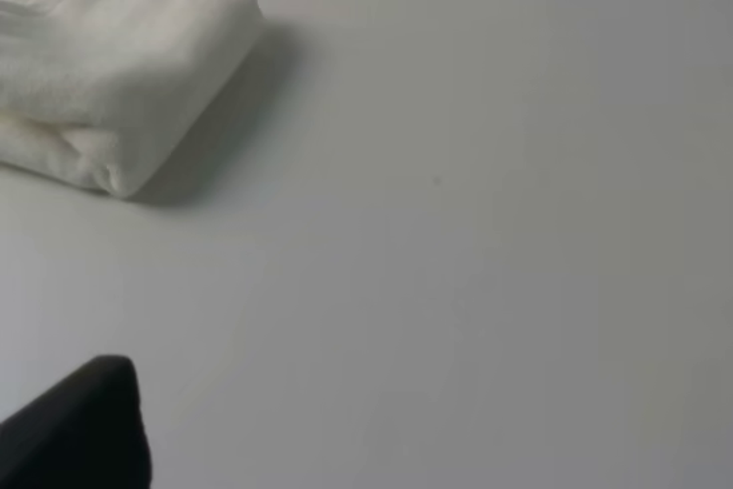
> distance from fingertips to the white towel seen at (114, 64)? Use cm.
42.1 cm.
